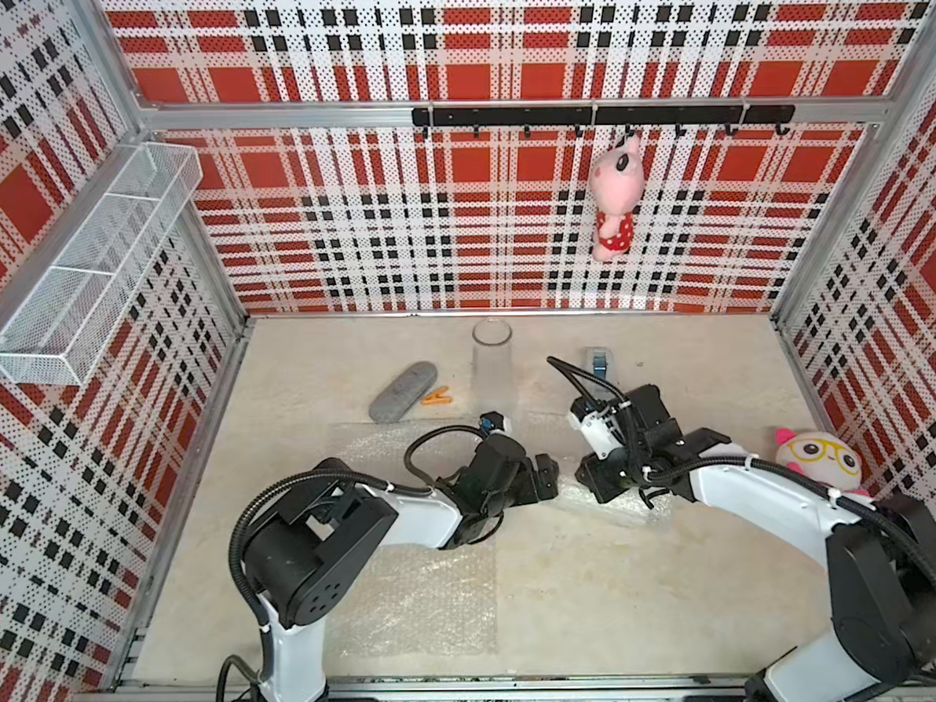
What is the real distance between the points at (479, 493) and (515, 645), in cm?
25.3
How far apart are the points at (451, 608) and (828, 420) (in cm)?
80.5
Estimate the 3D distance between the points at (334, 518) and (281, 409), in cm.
58.4
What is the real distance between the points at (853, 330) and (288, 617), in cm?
104.6
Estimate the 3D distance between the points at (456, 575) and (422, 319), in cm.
59.6
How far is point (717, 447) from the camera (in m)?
0.642
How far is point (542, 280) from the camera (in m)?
1.245
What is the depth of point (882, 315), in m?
0.969
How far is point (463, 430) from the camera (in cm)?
88.1
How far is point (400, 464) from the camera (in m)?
0.814
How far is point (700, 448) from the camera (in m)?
0.647
